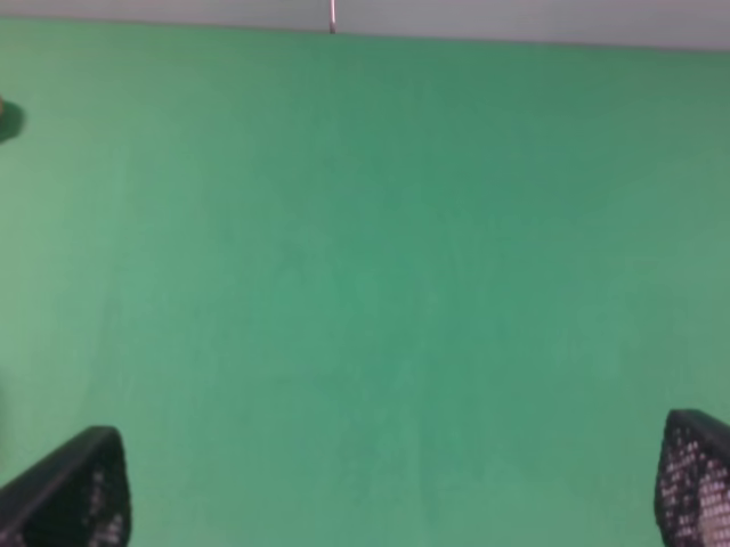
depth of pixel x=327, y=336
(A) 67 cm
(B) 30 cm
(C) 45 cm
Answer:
C
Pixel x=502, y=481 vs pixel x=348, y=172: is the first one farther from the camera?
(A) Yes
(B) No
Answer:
B
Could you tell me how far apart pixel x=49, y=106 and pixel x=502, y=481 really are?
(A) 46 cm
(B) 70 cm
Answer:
A
